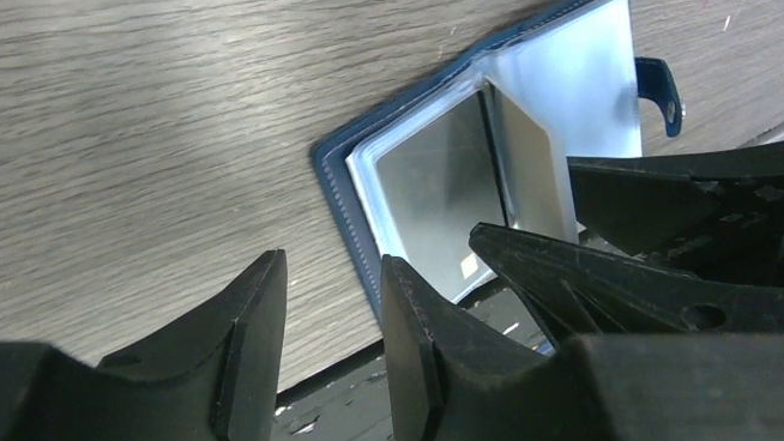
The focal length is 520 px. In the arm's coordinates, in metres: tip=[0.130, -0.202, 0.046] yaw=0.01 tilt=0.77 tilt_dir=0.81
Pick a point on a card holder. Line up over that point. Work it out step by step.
Card holder: at (447, 161)
Where the gripper would land: (272, 223)
Error right in the picture ≈ 0.070 m
Error up in the picture ≈ 0.014 m
Picture right, in the arm's axes = (cos(yaw), sin(yaw)) = (cos(0.01), sin(0.01)) = (1.000, 0.010)
Picture up, in the arm's axes = (-sin(yaw), cos(yaw)) = (-0.010, 1.000)
Move = error right × picture right + error up × picture up = 0.070 × (1.000, 0.010) + 0.014 × (-0.010, 1.000) = (0.070, 0.015) m
New position = tip + move = (0.130, -0.202) + (0.070, 0.015) = (0.200, -0.187) m
Length of the move = √(0.070² + 0.015²) = 0.072 m
Already lined up (within 0.02 m)? 0.072 ≥ 0.02, so no
